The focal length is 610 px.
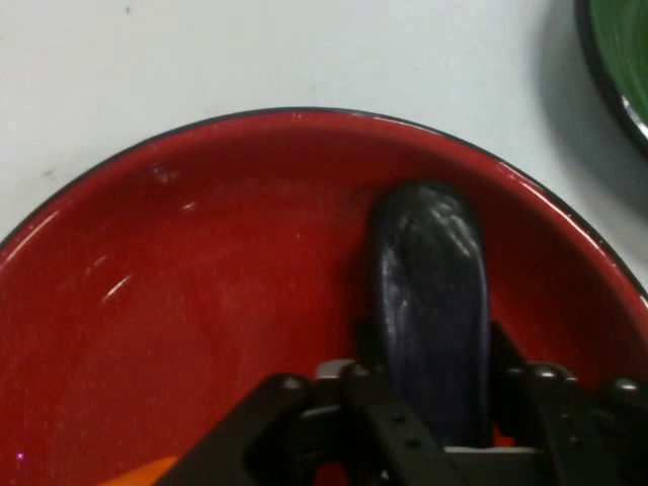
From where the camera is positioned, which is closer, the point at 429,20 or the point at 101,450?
the point at 101,450

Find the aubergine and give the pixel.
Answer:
[430, 304]

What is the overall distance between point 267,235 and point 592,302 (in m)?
0.111

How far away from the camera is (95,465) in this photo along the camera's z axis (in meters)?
0.201

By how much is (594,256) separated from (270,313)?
10.7 centimetres

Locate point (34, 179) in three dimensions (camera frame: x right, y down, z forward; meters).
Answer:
(-0.113, -0.025, 0.242)

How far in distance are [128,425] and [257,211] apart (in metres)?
0.085

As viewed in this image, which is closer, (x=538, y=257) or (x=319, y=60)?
(x=538, y=257)

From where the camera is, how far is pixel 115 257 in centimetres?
21.5

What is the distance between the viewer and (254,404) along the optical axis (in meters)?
0.122

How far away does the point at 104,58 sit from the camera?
0.259 m

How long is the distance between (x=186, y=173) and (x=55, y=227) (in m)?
0.044

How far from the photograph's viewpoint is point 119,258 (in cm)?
21.6

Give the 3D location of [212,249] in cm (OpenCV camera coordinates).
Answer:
(-4.1, 0.3, 22.4)

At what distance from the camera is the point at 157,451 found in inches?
7.97

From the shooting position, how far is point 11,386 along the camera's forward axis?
0.644 feet

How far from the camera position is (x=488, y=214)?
203 mm
